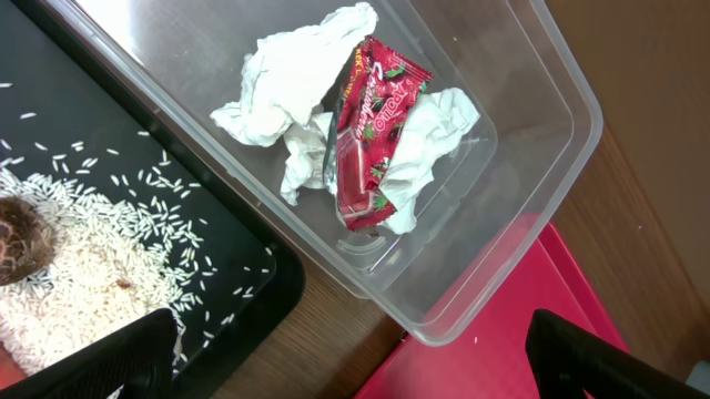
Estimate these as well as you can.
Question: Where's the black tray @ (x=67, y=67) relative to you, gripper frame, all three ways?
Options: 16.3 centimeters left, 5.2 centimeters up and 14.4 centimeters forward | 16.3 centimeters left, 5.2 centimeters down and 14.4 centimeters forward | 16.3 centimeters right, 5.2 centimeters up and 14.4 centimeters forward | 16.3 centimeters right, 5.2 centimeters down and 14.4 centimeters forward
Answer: 16.3 centimeters left, 5.2 centimeters up and 14.4 centimeters forward

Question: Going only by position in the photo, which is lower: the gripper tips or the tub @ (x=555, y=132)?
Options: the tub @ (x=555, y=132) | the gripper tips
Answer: the gripper tips

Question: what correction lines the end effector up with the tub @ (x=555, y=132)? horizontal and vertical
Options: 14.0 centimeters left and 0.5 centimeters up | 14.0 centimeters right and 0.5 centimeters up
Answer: 14.0 centimeters right and 0.5 centimeters up

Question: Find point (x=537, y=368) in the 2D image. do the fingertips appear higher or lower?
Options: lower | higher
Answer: higher

